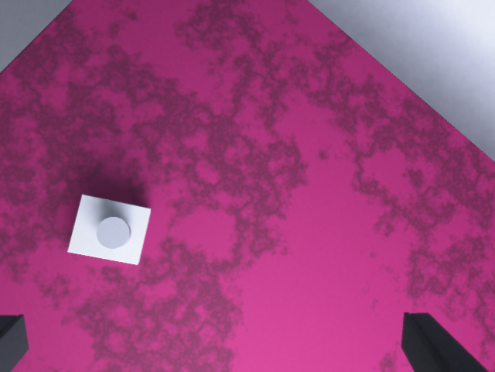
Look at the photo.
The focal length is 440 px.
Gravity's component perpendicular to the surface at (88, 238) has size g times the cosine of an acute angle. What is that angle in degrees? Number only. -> 0
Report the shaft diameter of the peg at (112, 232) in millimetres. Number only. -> 25
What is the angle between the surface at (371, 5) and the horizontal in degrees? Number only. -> 90
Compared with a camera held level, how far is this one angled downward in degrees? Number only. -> 76
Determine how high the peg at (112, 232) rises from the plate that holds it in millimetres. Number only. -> 35
